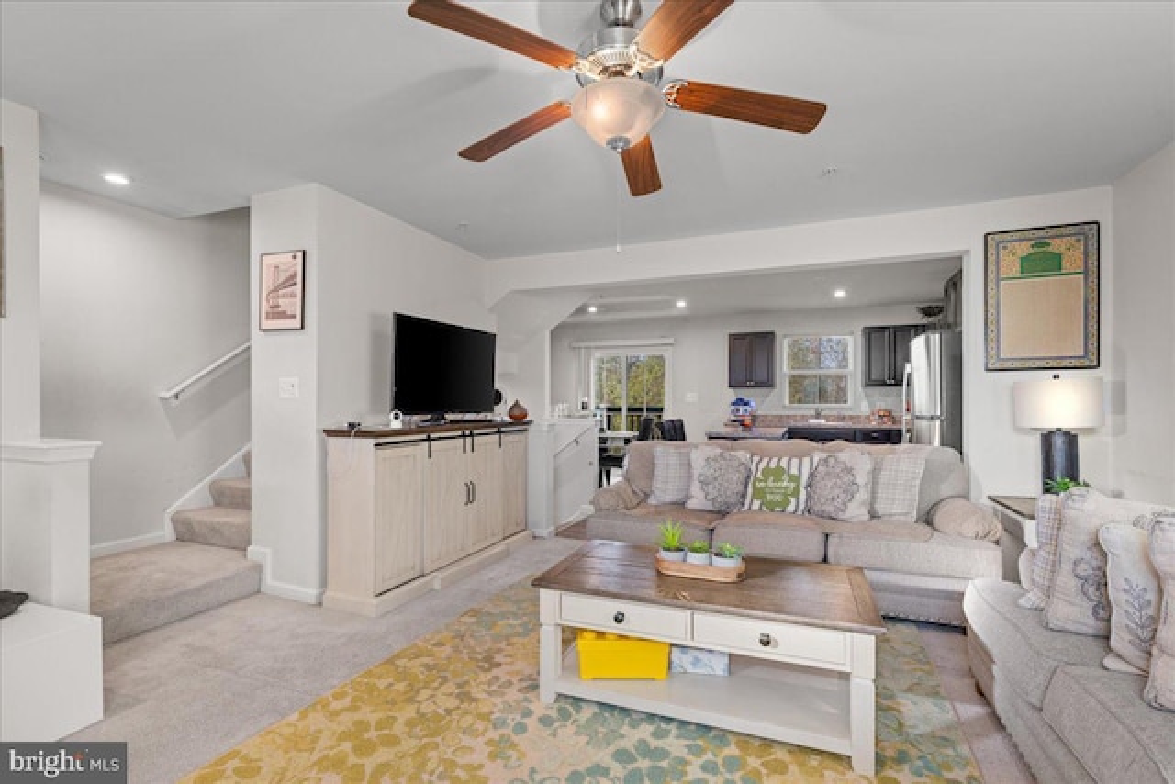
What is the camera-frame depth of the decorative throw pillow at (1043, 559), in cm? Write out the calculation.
Edges: (1048, 493), (1032, 609)
Physical size across the line of sight ≈ 40.3 cm
Apparent size = √((1048 − 1032)² + (609 − 493)²) = 117 px
Focal length ≈ 560 px
Depth = focal length × physical size / apparent size = 560 × 40.3 / 117 = 192.9 cm
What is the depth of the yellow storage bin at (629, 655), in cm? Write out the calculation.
Edges: (577, 655), (670, 656)
Physical size across the line of sight ≈ 36.3 cm
Apparent size = √((670 − 577)² + (656 − 655)²) = 93 px
Depth = focal length × physical size / apparent size = 560 × 36.3 / 93 = 218.6 cm
